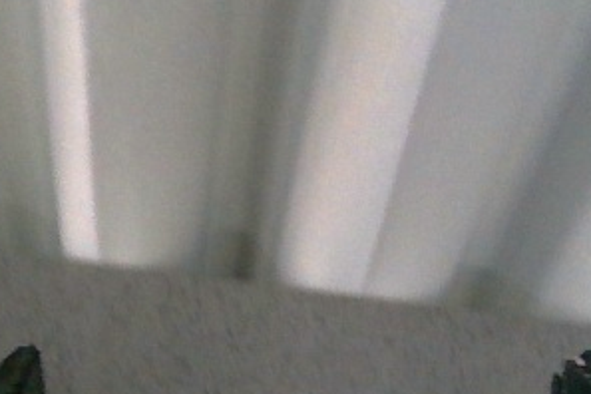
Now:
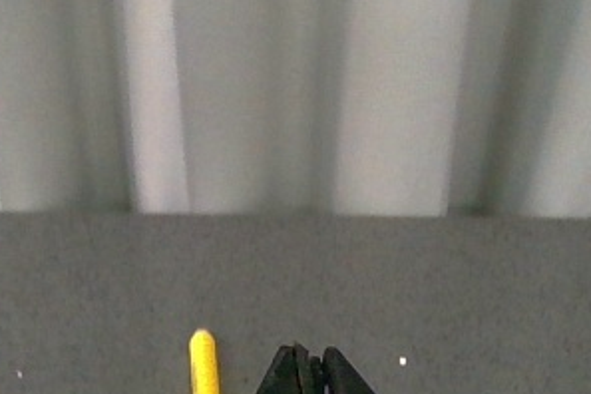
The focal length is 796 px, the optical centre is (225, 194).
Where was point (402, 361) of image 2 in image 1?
out of view
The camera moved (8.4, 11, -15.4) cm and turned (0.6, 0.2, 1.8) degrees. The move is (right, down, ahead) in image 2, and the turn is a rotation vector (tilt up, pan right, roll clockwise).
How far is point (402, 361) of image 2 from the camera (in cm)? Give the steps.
In image 1: out of view, so can't triangulate
Depth by eye ~ 49.5 cm
